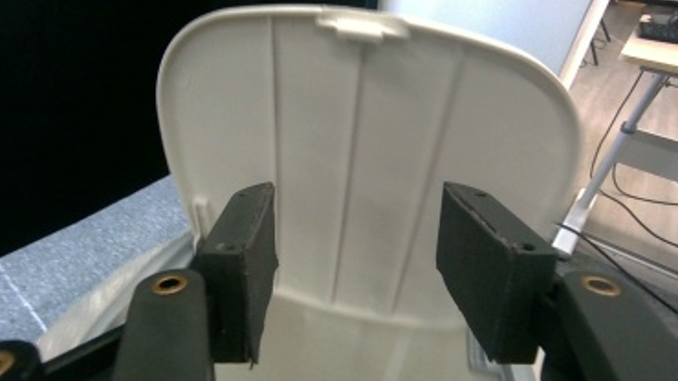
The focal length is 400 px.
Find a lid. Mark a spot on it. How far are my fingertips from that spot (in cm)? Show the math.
Where the fingertips would meet: at (355, 215), depth: about 11.2 cm
Lid: at (349, 105), depth: about 15.2 cm
Forward = object depth - fingertip depth = 15.2 - 11.2 = 4.0 cm
Right of the fingertips: about 0.1 cm
Down from the fingertips: about -3.9 cm
Total distance = sqrt(forward^2 + right^2 + down^2) = sqrt(4.0^2 + 0.1^2 + (-3.9)^2) = 5.6 cm
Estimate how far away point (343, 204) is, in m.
0.182
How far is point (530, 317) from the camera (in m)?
0.074
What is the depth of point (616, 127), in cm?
226.2
